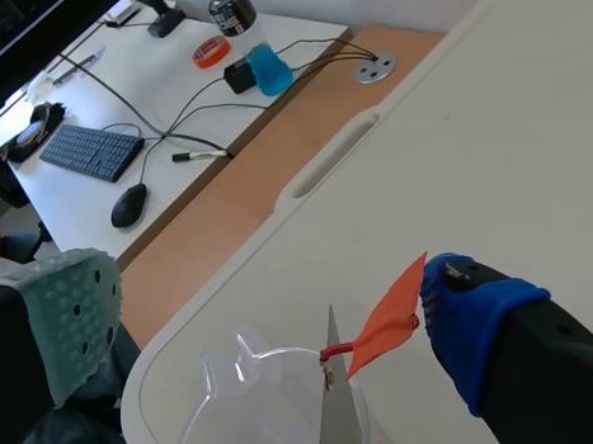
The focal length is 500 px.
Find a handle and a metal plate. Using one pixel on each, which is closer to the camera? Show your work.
Handle: pixel (352, 133), depth ~ 44.7 cm
Metal plate: pixel (377, 70), depth ~ 84.0 cm
Depths: 44.7 < 84.0
Closer to the camera: handle
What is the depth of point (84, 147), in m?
1.165
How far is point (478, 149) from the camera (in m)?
0.359
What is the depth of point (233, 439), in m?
0.242
